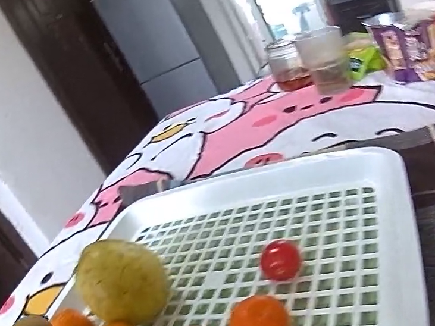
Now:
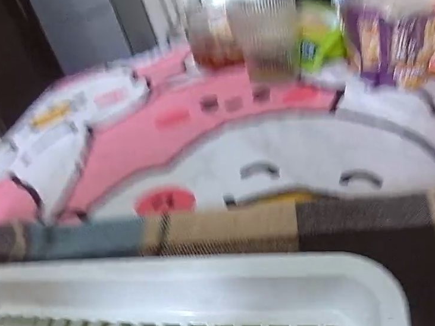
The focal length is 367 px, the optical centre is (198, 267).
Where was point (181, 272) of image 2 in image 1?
[275, 168]
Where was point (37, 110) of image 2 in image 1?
[155, 132]
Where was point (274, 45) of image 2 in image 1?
[331, 65]
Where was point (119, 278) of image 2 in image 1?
[238, 179]
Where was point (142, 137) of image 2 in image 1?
[243, 133]
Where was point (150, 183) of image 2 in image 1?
[252, 153]
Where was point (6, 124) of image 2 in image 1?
[111, 164]
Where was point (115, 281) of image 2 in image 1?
[235, 182]
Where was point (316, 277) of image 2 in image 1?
[351, 159]
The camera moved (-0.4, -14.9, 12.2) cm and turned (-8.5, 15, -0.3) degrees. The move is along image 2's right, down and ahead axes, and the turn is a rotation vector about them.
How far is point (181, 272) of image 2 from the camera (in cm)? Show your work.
Match in image 1: (275, 168)
Lens distortion: small
Without the rotation = (275, 168) rotated by (8.5, -15, 0.3) degrees = (180, 109)
Disparity in y = 109 − 272 = -163 px
Pixels from centre = 109 − 267 = -158 px
Depth = (focal length × move down − pixels from centre × move ahead) / disparity = (367 × (-14.9) − (-158) × 12.2) / (-163) = (-5468.3 − (-1927.6)) / (-163) = -3540.7 / (-163) = 21.7 cm
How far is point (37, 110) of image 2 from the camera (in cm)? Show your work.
Match in image 1: (155, 132)
Lens distortion: too large to triangulate
Depth by eye ≈ 61.1 cm
